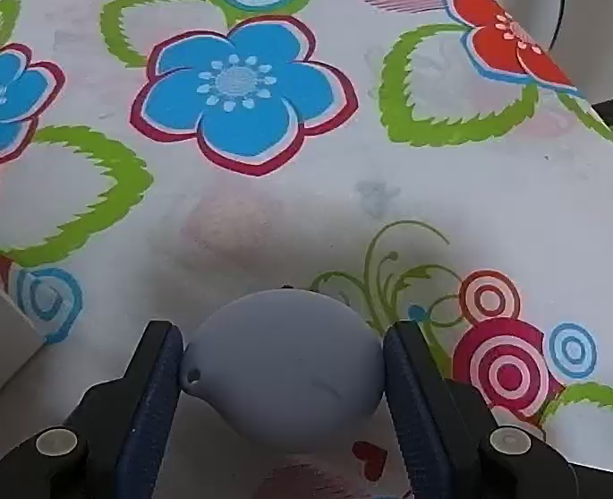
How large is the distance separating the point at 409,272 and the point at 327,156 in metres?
0.049

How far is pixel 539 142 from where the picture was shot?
17.7 centimetres

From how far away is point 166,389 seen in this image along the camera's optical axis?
4.16 inches

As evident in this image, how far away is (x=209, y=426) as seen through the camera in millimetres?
133

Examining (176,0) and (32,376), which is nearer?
(32,376)

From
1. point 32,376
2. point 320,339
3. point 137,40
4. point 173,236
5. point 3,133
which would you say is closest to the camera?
point 320,339

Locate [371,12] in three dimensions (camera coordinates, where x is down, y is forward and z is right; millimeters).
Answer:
(-100, 219, 29)

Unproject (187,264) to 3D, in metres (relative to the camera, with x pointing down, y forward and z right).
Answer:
(0.005, 0.158, -0.034)

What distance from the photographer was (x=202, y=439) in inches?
5.17

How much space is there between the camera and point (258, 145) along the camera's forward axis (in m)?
0.180

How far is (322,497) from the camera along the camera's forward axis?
0.123m

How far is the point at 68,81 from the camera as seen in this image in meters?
0.204

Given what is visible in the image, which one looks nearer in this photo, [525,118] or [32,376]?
[32,376]

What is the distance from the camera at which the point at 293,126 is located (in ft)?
0.605

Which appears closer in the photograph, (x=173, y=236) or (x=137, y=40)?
(x=173, y=236)

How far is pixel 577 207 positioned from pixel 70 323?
6.30 inches

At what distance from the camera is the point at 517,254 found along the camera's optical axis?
0.508ft

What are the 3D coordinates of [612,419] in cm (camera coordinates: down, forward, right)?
(4.7, 12.7, 8.2)

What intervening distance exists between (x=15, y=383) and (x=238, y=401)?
7.3cm

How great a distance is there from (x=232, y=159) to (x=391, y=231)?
0.057 m

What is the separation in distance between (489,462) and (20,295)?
0.457 feet

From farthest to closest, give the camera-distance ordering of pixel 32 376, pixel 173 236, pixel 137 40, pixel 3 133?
pixel 137 40
pixel 3 133
pixel 173 236
pixel 32 376

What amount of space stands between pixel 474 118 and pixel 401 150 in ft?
0.104
